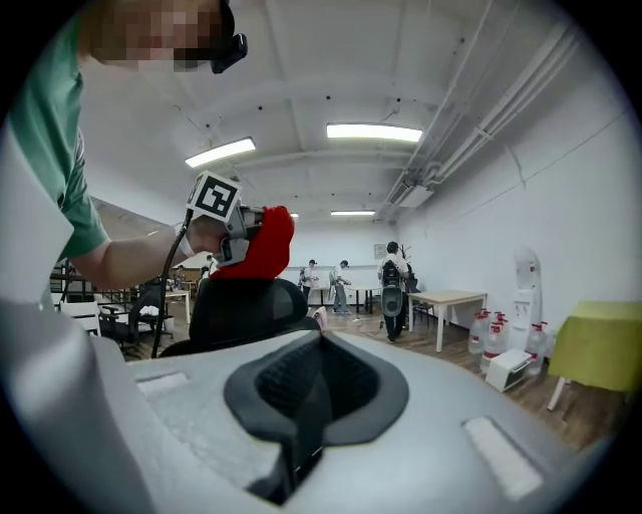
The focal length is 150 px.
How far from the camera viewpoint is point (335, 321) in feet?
12.03

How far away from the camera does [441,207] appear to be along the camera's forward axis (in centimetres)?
283.3

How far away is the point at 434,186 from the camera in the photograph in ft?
9.81

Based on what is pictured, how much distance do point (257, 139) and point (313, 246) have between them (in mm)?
3901

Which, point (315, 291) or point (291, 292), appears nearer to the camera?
point (291, 292)

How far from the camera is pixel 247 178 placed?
344.7cm

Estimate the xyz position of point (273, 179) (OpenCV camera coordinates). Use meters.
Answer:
(-1.282, -2.001, 3.617)

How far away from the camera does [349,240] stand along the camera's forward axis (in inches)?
221.64

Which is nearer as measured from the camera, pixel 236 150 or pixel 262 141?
pixel 236 150

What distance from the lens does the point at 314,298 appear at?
5.44m

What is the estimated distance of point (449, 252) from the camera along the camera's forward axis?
2667 millimetres

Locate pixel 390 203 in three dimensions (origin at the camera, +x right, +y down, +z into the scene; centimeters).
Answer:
(203.3, -155.5, 414.5)

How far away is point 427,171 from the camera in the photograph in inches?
92.99

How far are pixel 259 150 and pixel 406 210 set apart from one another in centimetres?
463.9

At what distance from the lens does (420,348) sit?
6.035 feet

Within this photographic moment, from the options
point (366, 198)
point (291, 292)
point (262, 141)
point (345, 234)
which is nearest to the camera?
point (291, 292)

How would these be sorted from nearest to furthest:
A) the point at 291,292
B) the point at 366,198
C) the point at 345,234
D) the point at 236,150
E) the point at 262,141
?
the point at 291,292 → the point at 236,150 → the point at 262,141 → the point at 366,198 → the point at 345,234

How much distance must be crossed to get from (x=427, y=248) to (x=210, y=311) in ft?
14.57

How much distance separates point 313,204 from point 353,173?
1748 mm

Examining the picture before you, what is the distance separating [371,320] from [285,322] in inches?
145.79

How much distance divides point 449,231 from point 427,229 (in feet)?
2.79

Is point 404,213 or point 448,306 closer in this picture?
point 448,306

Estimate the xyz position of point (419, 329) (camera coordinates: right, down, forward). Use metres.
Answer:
(1.951, 1.487, 2.546)
